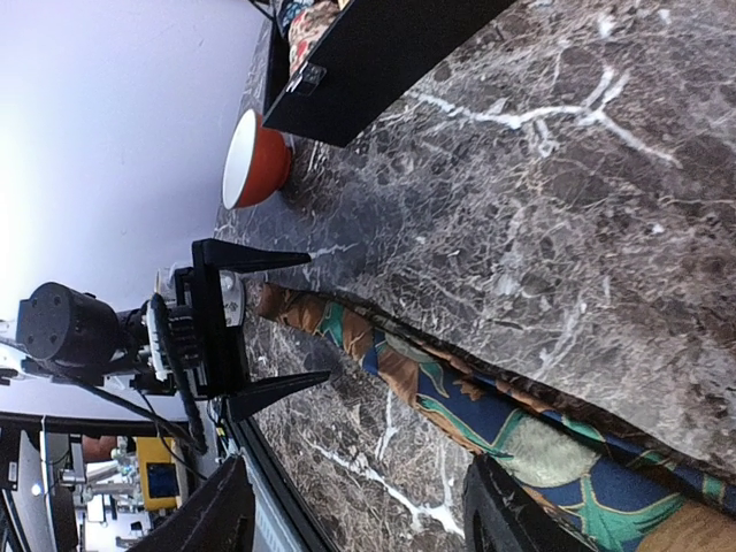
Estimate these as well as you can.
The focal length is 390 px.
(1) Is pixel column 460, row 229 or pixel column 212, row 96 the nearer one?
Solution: Should be pixel column 460, row 229.
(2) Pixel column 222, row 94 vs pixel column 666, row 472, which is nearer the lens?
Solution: That's pixel column 666, row 472.
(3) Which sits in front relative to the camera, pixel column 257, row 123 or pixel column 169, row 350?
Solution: It looks like pixel column 169, row 350 is nearer.
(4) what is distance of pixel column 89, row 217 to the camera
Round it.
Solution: Its depth is about 66 centimetres.
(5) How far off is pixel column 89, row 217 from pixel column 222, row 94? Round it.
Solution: 37 centimetres
